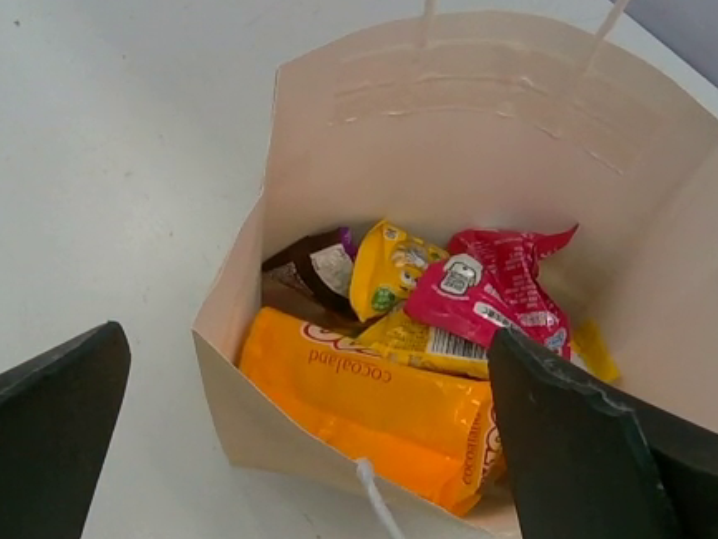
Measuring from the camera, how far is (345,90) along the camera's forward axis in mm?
282

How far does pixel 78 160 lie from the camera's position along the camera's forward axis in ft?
1.72

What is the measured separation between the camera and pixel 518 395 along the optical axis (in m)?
0.13

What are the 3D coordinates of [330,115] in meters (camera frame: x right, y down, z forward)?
(-0.013, -0.069, 0.292)

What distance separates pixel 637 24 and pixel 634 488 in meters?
0.68

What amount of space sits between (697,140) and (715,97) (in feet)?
1.40

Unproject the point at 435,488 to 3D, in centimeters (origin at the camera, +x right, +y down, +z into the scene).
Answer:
(3.2, 9.1, 27.1)

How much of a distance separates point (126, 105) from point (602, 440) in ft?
1.78

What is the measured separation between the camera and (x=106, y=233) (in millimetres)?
499

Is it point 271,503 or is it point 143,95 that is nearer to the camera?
point 271,503

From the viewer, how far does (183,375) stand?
0.46 metres

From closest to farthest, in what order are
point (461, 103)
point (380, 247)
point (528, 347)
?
point (528, 347) < point (461, 103) < point (380, 247)

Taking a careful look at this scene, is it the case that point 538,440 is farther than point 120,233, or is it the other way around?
point 120,233

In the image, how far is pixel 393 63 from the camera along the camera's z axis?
280mm

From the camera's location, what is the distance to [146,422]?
0.44 metres

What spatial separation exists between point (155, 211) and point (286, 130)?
0.881 ft

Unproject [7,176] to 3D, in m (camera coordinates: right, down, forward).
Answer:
(-0.283, -0.075, 0.510)

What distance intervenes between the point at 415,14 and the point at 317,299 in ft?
1.19

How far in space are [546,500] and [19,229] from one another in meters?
0.48

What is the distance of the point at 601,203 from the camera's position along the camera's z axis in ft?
1.08

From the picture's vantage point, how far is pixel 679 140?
0.895 ft

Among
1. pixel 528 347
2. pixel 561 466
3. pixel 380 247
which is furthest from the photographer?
pixel 380 247
